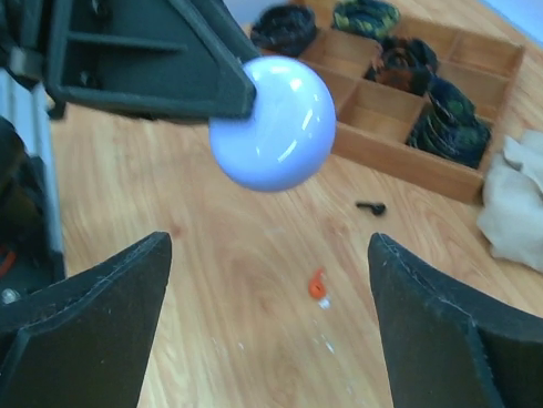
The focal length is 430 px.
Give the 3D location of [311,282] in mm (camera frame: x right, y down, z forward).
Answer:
(40, 76, 422)

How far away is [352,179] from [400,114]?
11.0 cm

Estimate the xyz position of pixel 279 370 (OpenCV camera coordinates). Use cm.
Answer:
(0.7, 14.4, 37.6)

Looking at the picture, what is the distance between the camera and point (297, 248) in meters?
0.446

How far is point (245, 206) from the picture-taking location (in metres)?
0.480

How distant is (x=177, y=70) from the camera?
0.523 ft

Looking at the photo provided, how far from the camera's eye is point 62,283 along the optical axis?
0.101m

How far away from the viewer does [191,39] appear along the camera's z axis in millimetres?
156

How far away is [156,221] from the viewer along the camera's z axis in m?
0.475

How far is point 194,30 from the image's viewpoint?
0.154 metres

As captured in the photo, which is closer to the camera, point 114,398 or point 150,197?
point 114,398

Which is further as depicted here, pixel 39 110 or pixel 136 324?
pixel 39 110

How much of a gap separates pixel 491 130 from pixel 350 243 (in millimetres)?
201

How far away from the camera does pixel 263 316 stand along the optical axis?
1.331 feet

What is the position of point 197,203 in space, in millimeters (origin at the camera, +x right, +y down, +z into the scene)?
(-82, -1, 486)

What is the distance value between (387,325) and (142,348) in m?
0.071

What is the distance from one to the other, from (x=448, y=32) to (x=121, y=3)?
54.7 centimetres

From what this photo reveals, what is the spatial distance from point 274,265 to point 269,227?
0.150 ft

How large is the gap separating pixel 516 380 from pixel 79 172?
53.9 centimetres

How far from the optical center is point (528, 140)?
0.490m

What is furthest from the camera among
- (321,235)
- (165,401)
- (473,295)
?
(321,235)

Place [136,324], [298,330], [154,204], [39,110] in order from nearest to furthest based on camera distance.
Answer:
[136,324]
[298,330]
[154,204]
[39,110]

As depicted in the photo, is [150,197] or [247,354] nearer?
[247,354]
